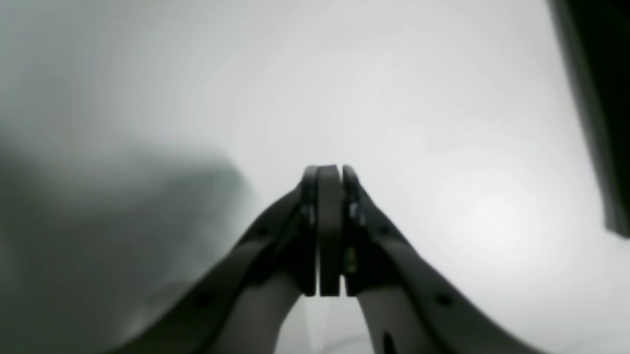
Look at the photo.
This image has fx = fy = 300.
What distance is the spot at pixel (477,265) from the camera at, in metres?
0.168 m.
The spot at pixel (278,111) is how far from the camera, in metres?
0.177 m.
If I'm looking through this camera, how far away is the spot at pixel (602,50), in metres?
0.172 m.
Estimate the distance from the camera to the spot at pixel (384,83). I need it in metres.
0.179 m.
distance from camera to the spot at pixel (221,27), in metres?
0.181 m.
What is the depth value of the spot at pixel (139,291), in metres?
0.174 m.
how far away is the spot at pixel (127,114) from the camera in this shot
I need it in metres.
0.181 m.
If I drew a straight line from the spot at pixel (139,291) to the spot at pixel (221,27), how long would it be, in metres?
0.159 m.
